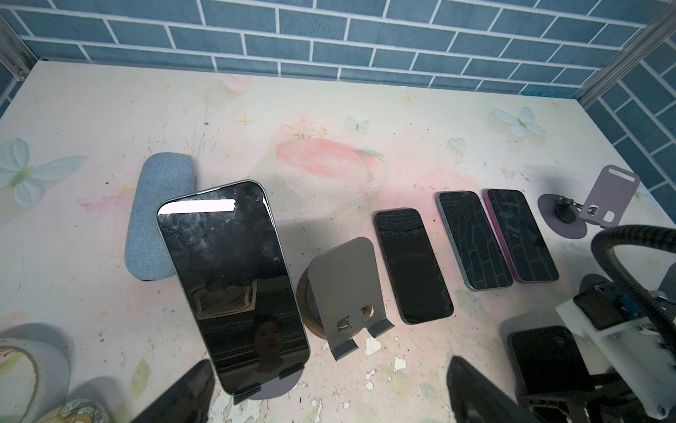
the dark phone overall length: 0.14 metres
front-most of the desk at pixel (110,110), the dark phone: the dark phone
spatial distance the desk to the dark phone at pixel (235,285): 0.40 metres
